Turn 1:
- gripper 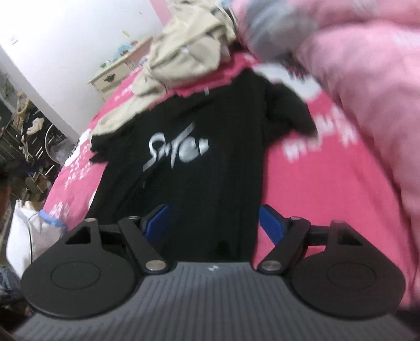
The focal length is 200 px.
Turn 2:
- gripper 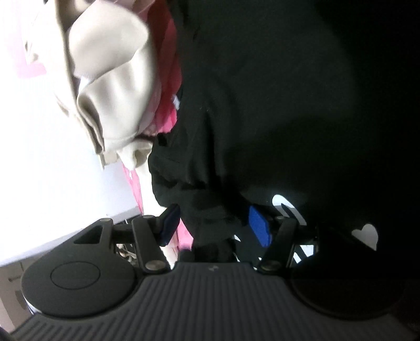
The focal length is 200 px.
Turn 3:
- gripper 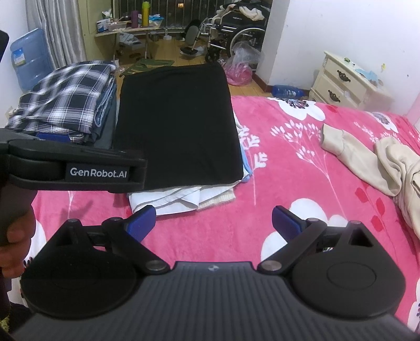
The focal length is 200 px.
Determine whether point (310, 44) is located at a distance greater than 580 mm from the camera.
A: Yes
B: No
A

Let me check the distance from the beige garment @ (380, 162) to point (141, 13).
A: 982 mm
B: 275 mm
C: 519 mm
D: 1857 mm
D

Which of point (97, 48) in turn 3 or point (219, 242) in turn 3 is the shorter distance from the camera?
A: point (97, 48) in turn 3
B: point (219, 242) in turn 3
B

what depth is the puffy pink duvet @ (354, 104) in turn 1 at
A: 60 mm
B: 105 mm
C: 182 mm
C

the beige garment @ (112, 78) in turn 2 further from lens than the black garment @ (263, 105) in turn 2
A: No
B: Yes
B

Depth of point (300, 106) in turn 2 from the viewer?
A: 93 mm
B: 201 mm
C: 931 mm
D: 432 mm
A

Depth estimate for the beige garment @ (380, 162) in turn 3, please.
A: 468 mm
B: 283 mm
A

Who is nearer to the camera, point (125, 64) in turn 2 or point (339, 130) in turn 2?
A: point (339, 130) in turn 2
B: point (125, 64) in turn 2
A

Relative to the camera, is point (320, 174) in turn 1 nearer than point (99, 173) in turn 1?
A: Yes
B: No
A

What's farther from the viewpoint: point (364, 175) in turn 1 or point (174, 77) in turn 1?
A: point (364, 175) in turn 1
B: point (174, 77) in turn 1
B

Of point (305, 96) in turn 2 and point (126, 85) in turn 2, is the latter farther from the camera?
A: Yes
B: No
A

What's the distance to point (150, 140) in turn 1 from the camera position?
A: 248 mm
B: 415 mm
B

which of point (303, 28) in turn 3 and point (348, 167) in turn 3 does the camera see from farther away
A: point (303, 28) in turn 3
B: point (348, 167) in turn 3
A

